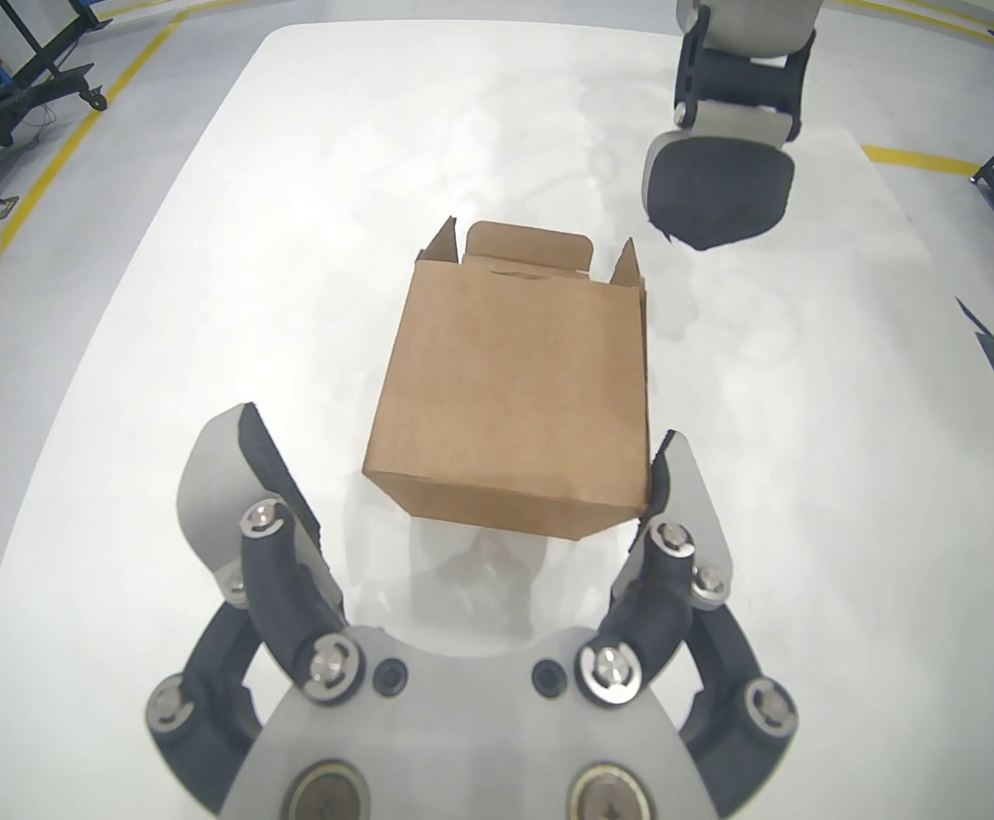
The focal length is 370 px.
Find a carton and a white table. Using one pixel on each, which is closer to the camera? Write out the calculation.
Carton: pixel (513, 389), depth ~ 11.4 cm
White table: pixel (234, 234), depth ~ 25.0 cm
Depths: 11.4 < 25.0
Answer: carton
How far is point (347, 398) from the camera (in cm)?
20.2
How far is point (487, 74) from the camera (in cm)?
33.4
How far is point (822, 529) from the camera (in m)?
0.175
